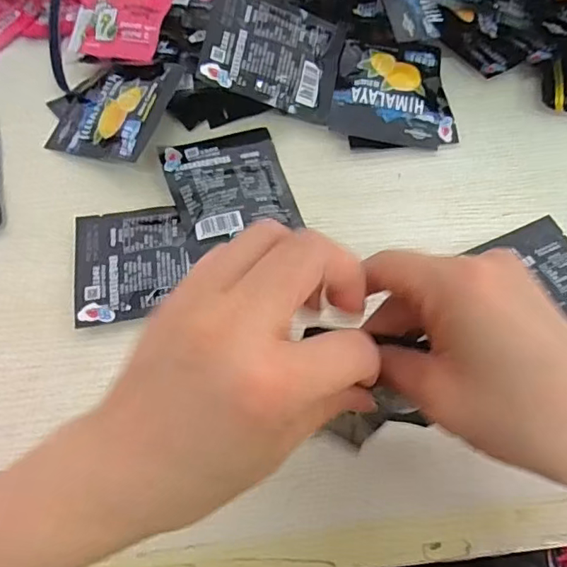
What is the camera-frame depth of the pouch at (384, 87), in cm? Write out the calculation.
Opposite edges: (326, 124), (456, 124)
Real size across the view ≈ 10.8 cm
Size in pixels = 456 - 326 = 130 px
Focal length ≈ 510 px
Depth = focal length * real size / size in pixels = 510 * 10.8 / 130 = 42.4 cm
